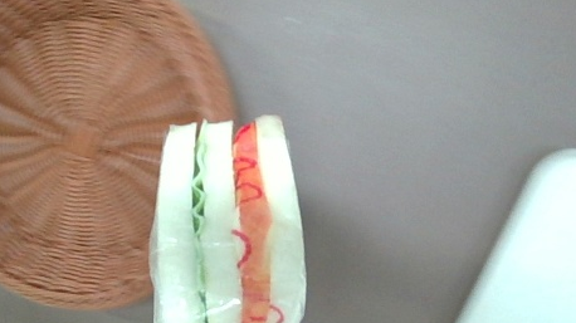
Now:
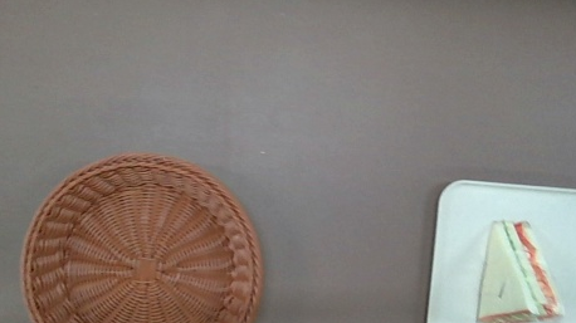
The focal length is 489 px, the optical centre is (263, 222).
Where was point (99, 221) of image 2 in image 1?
[39, 55]
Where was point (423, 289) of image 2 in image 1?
[460, 291]
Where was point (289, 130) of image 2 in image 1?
out of view
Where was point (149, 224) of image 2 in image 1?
[101, 78]
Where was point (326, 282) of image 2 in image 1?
[324, 235]
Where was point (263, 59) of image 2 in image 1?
out of view
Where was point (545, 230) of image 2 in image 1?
out of view
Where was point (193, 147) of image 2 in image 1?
out of view
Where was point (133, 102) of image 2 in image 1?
out of view
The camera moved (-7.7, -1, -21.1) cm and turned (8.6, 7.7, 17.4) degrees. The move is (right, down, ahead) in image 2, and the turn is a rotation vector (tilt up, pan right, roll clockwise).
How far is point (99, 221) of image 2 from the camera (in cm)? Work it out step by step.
Same point in image 1: (39, 55)
Lens distortion: small
Corrected for the turn = (39, 55) rotated by (-8.6, -7.7, -17.4) degrees = (-69, 210)
Disparity in x = -69 - 99 = -168 px
Pixels from centre = -69 - 263 = -332 px
Depth = (focal length * move right - pixels from centre * move ahead) / disparity = (489 * (-7.7) - (-332) * (-21.1)) / (-168) = (-3765.3 - 7005.2) / (-168) = -10770.5 / (-168) = 64.1 cm
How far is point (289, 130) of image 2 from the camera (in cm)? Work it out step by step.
Same point in image 1: out of view, so can't triangulate
Estimated depth: about 64.8 cm
